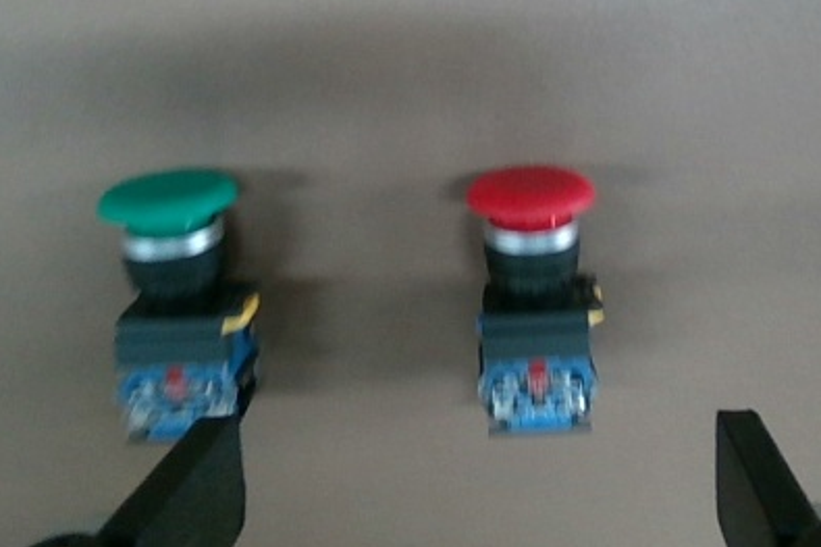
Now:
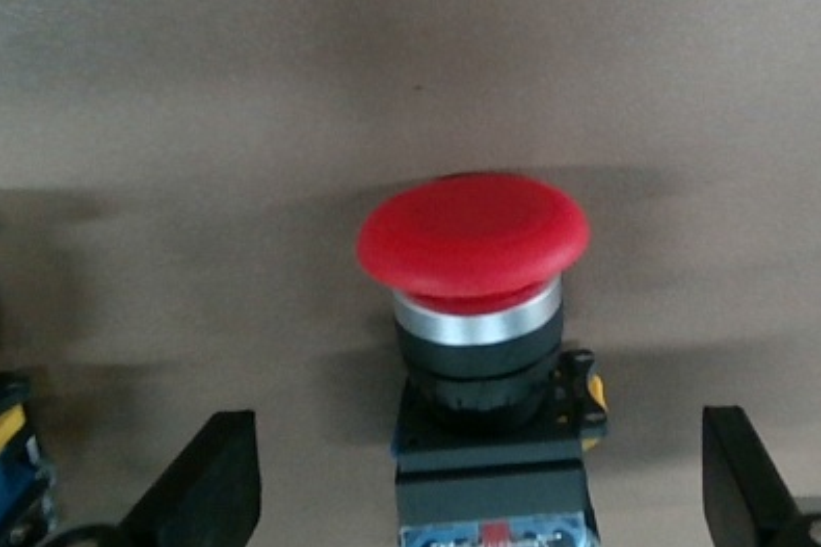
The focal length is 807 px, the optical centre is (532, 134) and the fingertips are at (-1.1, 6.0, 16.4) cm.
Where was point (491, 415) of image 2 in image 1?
[538, 298]
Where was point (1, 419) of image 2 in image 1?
[247, 302]
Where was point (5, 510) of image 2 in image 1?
[242, 361]
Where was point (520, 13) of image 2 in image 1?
[557, 73]
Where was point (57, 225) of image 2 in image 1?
[281, 190]
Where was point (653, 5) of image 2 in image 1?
[635, 70]
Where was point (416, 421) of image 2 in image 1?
[494, 299]
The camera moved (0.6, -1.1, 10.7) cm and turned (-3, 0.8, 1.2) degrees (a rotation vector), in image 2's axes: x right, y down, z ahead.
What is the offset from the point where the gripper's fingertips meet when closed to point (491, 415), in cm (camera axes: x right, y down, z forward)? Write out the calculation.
Match in image 1: (538, 298)
Lens distortion: small
Corrected for the turn = (538, 298) rotated by (3, -0.8, -1.2) degrees = (530, 254)
Disparity in y = 254 - 415 = -161 px
Pixels from centre = 254 - 134 = 120 px
Depth = (focal length * move down - pixels from centre * move ahead) / disparity = (807 * (-1.1) - 120 * 10.7) / (-161) = (-887.7 - 1284) / (-161) = -2171.7 / (-161) = 13.5 cm
Right of the camera = (x - centre x) * depth / focal length = (491 - 532) * 13.5 / 807 = -0.7 cm
Down from the camera = (y - centre y) * depth / focal length = (415 - 134) * 13.5 / 807 = 4.7 cm
Offset = (right, down, depth) - fingertips = (-0.7, 4.7, 13.5) - (-1.1, 6.0, 16.4) = (0.4, -1.3, -2.9) cm
Is that point where the fingertips would close? maybe
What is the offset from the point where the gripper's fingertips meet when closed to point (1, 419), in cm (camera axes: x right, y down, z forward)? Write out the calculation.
Match in image 1: (247, 302)
Lens distortion: small
Corrected for the turn = (247, 302) rotated by (3, -0.8, -1.2) degrees = (240, 265)
Disparity in x = 240 - 1 = 239 px
Pixels from centre = 240 - 532 = -292 px
Depth = (focal length * move right - pixels from centre * move ahead) / disparity = (807 * 0.6 - (-292) * 10.7) / 239 = (484.2 - (-3124.4)) / 239 = 3608.6 / 239 = 15.1 cm
Right of the camera ≈ -10.1 cm
Down from the camera ≈ 5.4 cm
Offset = (right, down, depth) - fingertips = (-10.1, 5.4, 15.1) - (-1.1, 6.0, 16.4) = (-9.0, -0.6, -1.3) cm
Is that point where the fingertips would close? no
